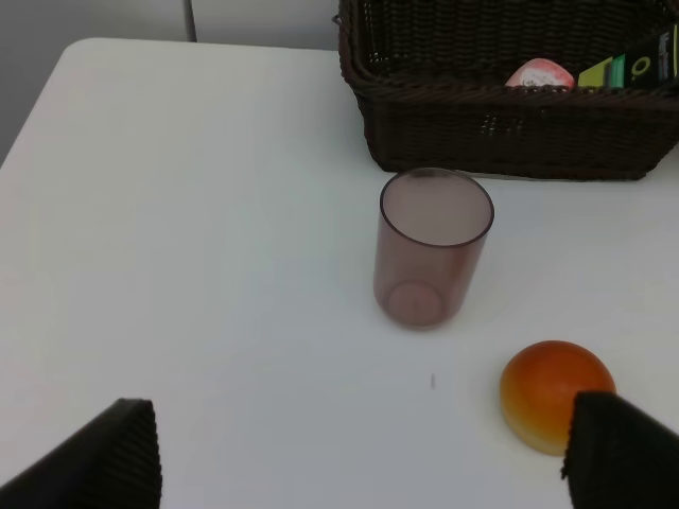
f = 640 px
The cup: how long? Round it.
4 inches.
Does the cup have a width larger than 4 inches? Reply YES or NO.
NO.
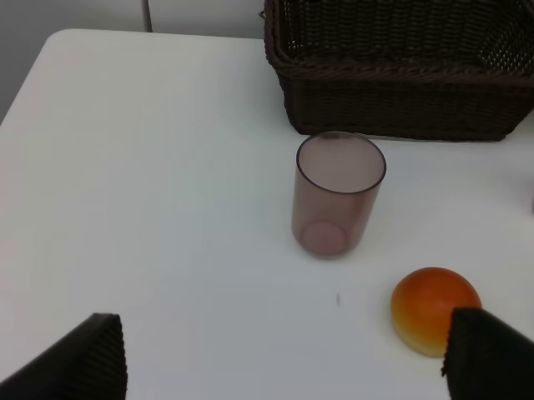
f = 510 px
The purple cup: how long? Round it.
4 inches.
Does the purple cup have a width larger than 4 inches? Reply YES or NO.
NO.
